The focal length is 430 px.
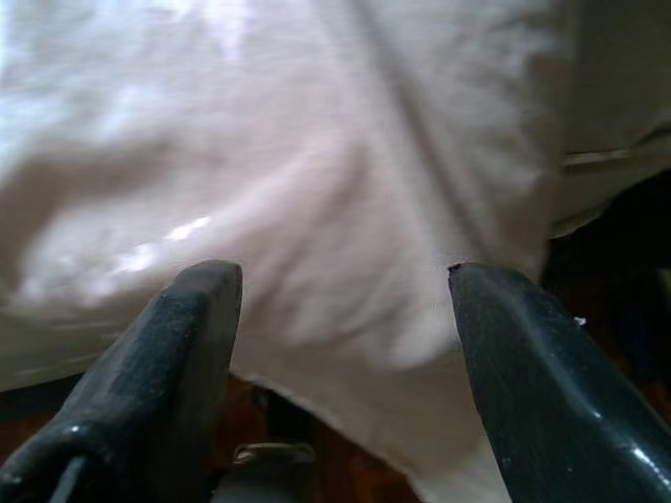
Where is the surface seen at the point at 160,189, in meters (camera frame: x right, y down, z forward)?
(-0.058, -0.020, 0.140)

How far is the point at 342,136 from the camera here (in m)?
0.133

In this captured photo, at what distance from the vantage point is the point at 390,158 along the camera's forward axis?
13.1cm

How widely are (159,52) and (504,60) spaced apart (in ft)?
0.384

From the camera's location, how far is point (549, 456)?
0.062m

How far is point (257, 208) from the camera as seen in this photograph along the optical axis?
13.5 cm

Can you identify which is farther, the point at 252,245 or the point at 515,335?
the point at 252,245

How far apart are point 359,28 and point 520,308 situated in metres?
0.108

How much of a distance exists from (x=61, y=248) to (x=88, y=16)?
0.083 metres

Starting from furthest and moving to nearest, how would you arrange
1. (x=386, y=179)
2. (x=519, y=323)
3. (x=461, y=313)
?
(x=386, y=179), (x=461, y=313), (x=519, y=323)

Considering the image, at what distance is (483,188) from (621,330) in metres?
0.939

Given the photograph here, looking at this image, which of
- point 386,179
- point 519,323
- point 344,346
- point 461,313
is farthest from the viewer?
point 344,346

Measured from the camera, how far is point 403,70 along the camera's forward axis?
134 mm

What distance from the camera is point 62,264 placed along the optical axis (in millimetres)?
153

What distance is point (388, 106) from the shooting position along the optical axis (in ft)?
0.434

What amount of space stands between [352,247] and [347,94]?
0.049 meters

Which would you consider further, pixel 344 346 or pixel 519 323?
pixel 344 346

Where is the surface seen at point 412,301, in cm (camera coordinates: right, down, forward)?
(2.5, 1.6, 13.2)

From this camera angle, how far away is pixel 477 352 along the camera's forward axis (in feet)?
0.289

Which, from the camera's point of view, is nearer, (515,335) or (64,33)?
(515,335)

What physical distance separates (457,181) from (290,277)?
0.201ft

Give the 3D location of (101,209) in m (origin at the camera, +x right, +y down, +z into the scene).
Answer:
(-0.079, -0.014, 0.144)

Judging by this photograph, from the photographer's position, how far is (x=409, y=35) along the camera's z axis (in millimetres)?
136
